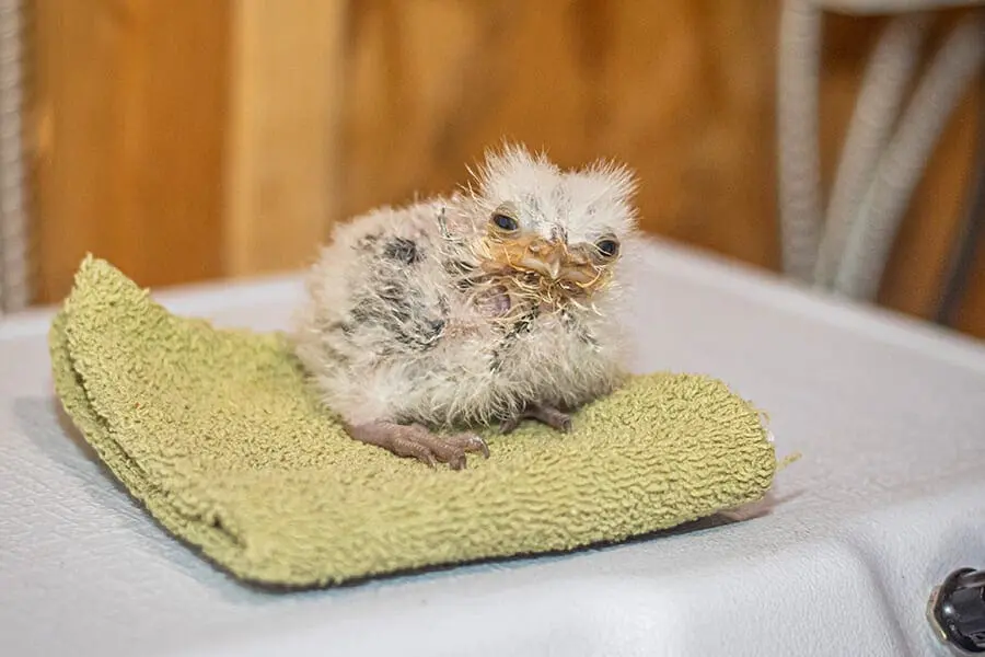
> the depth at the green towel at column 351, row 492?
Approx. 41.4 cm
